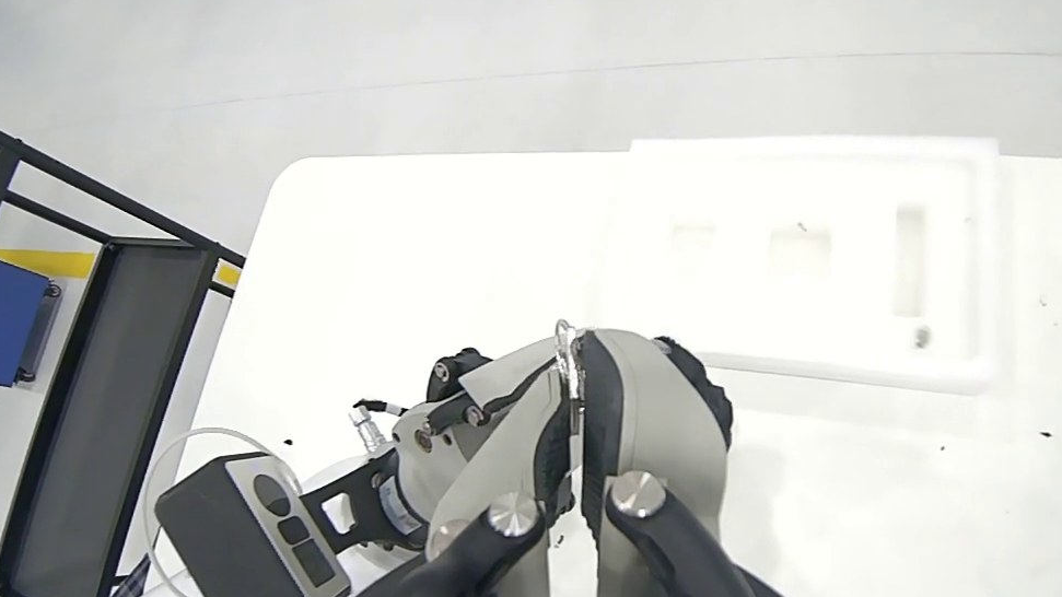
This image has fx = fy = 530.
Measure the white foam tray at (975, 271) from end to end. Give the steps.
Actual size ≈ 31.7 cm
Opposite edges: (607, 253), (994, 266)
Size in the image = sqrt((994 - 607)^2 + (266 - 253)^2) = 387 px
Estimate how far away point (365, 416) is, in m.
0.32
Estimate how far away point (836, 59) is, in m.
1.19
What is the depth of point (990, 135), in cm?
103.5
